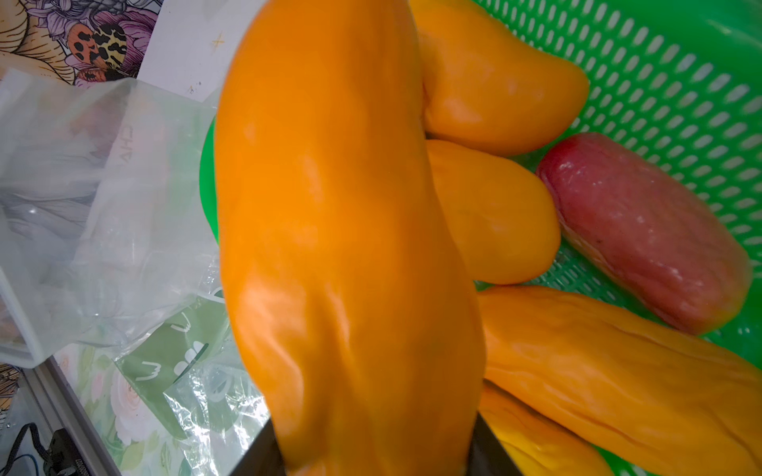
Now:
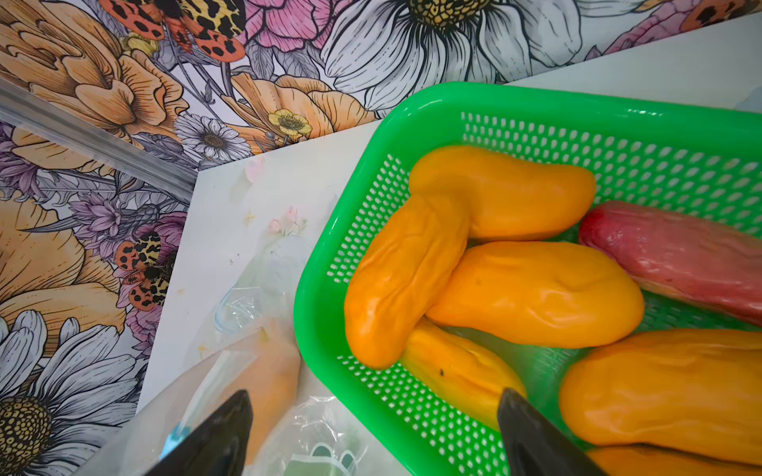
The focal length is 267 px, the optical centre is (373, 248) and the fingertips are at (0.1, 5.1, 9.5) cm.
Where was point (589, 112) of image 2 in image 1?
out of view
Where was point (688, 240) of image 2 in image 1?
[644, 201]
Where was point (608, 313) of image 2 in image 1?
[509, 252]
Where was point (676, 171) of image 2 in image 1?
[672, 94]
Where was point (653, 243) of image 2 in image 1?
[605, 193]
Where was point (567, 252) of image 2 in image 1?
[502, 172]
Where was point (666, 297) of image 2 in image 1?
[589, 261]
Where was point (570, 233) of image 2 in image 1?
[529, 156]
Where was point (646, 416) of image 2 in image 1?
[499, 358]
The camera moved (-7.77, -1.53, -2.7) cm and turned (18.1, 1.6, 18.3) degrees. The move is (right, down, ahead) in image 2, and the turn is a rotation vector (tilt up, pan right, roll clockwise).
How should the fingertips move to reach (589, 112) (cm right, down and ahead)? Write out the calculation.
In image 1: out of view, so can't triangulate
Depth by eye ≈ 18.4 cm
Right of the camera ≈ 14.9 cm
Down from the camera ≈ -8.8 cm
From the fingertips = (right, down, depth) - fingertips = (14.9, -8.8, 18.4) - (0.1, 5.1, 9.5) = (14.8, -13.9, 8.9) cm
Between the fingers? no
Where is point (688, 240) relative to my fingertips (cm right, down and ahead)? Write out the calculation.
In image 1: (644, 201)
Lens distortion: small
Without the rotation = (644, 201) rotated by (-18.1, -1.6, -18.3) degrees = (603, 209)
Disparity in x = 603 - 688 = -85 px
Pixels from centre = 603 - 373 = 230 px
Depth = (focal length · move right - pixels from centre · move ahead) / disparity = (267 · (-7.77) - 230 · (-2.7)) / (-85) = (-2074.59 - (-621)) / (-85) = -1453.59 / (-85) = 17.1 cm
Right of the camera = (x - centre x) · depth / focal length = (688 - 373) · 17.1 / 267 = 20.2 cm
Down from the camera = (y - centre y) · depth / focal length = (240 - 248) · 17.1 / 267 = -0.5 cm
From the fingertips = (right, down, depth) - fingertips = (20.2, -0.5, 17.1) - (0.1, 5.1, 9.5) = (20.1, -5.6, 7.6) cm
Between the fingers? no
